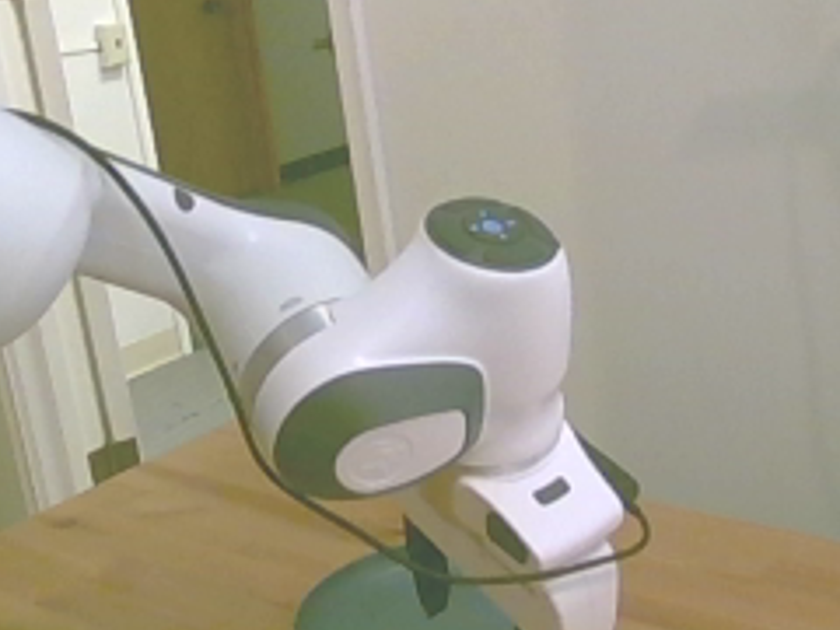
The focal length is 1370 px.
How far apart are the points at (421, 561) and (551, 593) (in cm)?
17.4
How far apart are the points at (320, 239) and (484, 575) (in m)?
0.229
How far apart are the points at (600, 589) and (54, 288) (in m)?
0.361
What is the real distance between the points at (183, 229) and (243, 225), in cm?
4.0
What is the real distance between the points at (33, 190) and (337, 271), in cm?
22.0
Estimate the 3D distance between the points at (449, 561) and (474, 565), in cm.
8.7
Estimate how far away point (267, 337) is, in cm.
68.1
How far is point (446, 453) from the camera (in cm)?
68.1
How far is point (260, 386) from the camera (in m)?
0.672
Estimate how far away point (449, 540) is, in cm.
82.9
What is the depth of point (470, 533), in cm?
80.3
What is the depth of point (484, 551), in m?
0.797
